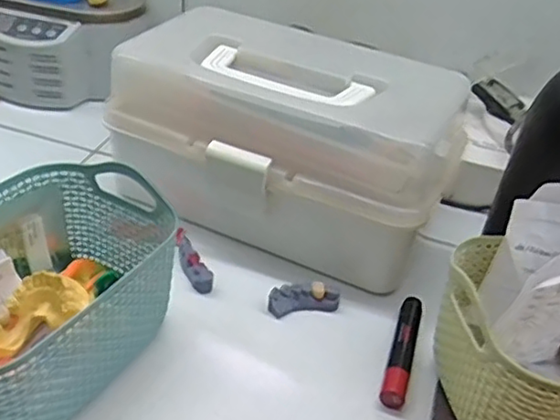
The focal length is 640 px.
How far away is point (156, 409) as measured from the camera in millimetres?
365

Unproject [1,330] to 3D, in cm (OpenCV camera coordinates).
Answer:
(-16.2, 7.0, 36.2)

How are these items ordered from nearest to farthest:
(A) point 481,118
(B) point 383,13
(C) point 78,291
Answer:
(C) point 78,291 < (A) point 481,118 < (B) point 383,13

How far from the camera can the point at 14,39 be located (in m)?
0.595

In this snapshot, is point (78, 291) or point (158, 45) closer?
point (78, 291)

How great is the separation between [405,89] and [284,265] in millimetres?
178

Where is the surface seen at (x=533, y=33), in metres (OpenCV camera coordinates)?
(0.244, -0.170, 0.625)

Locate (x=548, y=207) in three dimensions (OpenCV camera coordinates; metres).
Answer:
(0.158, -0.001, 0.379)

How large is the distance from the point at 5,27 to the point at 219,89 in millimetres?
284

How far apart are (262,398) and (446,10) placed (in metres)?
0.487

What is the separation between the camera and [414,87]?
51.9 cm

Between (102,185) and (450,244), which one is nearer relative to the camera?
(102,185)

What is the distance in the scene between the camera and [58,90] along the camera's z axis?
623mm

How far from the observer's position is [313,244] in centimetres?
47.6

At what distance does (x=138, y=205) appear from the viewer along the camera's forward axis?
1.323 feet

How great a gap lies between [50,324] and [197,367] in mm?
92

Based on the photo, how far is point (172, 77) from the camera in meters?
0.459

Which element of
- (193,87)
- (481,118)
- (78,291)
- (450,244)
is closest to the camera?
(78,291)

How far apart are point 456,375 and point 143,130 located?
10.85 inches

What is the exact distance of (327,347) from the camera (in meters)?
0.420

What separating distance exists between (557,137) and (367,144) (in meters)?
0.115

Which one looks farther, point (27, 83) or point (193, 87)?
point (27, 83)

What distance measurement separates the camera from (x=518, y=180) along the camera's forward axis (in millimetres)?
415
